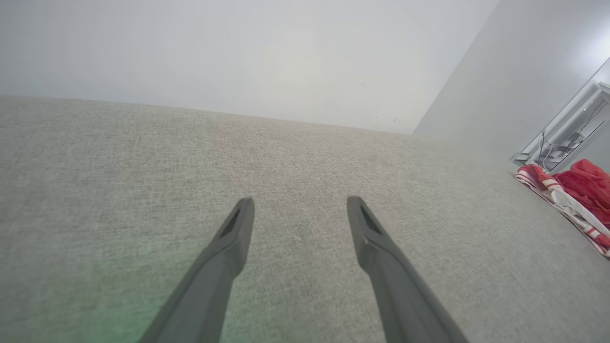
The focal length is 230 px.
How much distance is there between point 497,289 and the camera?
15.7 cm

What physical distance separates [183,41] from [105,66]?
0.365 ft

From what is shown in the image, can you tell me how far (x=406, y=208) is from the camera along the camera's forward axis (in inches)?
7.91

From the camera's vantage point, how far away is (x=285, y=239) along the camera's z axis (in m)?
0.141

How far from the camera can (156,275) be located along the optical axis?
0.107 m

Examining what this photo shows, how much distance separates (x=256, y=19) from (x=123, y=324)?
15.16 inches

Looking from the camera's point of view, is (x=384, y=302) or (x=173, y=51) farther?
(x=173, y=51)

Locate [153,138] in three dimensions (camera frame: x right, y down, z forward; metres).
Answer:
(-0.122, -0.022, 0.188)

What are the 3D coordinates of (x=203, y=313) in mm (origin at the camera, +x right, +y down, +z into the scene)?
(-25, 37, 58)

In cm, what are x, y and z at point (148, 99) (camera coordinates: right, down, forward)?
(-24.1, -10.3, 35.8)

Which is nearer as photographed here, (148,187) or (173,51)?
(148,187)

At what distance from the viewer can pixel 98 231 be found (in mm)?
115

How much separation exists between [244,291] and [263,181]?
8.2 centimetres

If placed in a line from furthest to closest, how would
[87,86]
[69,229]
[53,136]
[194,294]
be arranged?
[87,86] → [53,136] → [69,229] → [194,294]

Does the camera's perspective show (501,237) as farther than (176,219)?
Yes

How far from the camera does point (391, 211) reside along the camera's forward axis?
7.52 inches

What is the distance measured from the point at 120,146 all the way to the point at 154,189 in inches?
2.23

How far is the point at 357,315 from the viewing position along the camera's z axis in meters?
0.118

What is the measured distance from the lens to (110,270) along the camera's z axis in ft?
0.338

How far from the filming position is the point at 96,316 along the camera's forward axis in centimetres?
8.9

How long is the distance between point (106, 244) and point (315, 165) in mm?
156

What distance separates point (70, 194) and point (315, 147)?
19.0cm

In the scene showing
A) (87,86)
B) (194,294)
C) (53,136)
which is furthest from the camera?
(87,86)
